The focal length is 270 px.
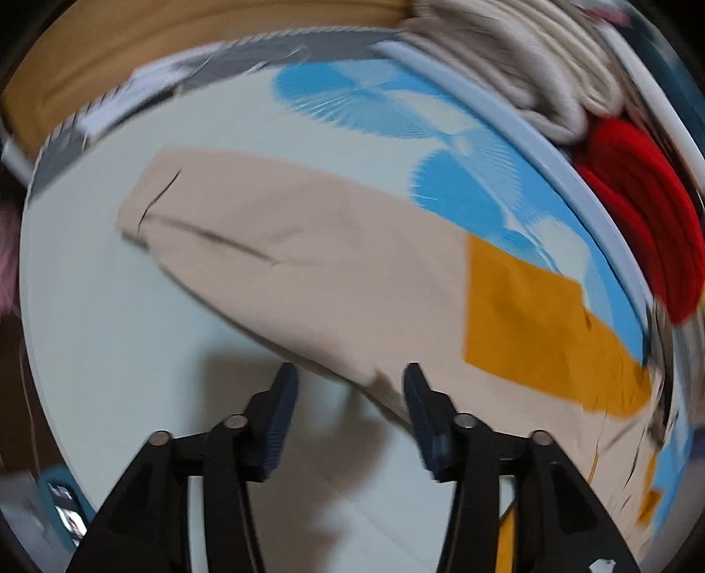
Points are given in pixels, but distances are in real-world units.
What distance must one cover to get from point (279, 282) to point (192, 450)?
130mm

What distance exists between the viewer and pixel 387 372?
0.565ft

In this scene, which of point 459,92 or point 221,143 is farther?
point 459,92

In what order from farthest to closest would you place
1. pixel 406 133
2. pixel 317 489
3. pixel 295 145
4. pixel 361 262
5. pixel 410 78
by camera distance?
pixel 410 78 > pixel 406 133 > pixel 295 145 > pixel 361 262 > pixel 317 489

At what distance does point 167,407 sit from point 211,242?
0.12 meters

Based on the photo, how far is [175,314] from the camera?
0.17 meters

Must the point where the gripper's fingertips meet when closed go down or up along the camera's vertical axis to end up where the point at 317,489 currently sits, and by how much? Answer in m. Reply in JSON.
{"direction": "down", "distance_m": 0.092}

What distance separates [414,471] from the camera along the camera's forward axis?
6.46 inches

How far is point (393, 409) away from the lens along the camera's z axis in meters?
0.17

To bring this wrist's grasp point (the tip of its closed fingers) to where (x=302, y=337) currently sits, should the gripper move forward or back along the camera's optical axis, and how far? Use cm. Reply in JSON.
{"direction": "forward", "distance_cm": 3.9}

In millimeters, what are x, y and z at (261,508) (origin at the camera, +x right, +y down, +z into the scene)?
(-60, 140, 135)

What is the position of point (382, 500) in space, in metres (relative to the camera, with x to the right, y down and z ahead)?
(0.022, 0.142, 0.153)

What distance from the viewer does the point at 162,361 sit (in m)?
0.15

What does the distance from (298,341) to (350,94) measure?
1.122ft

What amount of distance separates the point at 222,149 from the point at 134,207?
0.348ft

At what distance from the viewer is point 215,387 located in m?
0.16

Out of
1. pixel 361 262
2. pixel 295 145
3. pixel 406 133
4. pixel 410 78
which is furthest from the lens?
pixel 410 78

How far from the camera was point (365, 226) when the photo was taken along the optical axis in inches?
7.90

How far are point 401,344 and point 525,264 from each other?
15.9 cm

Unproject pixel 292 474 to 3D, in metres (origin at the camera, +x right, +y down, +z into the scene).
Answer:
(-0.038, 0.115, 0.148)

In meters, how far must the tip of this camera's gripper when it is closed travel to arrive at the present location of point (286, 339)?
0.06

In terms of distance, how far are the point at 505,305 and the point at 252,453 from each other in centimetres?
22.5

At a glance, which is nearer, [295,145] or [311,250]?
[311,250]

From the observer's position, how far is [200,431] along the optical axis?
5.71 inches

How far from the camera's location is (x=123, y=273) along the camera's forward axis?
16.4 cm

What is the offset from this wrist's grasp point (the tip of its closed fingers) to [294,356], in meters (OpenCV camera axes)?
(-0.037, 0.004, 0.046)

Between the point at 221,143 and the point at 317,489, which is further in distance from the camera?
the point at 221,143
